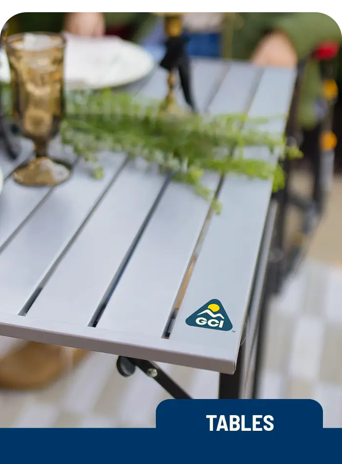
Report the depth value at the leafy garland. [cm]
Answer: 105.8
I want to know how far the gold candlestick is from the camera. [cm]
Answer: 111.6
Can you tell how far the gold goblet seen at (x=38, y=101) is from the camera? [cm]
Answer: 97.8
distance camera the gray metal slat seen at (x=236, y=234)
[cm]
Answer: 92.0
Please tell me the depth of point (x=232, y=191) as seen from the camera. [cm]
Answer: 99.6
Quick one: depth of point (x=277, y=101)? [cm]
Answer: 122.7
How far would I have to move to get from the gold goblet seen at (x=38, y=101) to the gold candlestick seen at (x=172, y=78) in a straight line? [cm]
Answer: 21.6
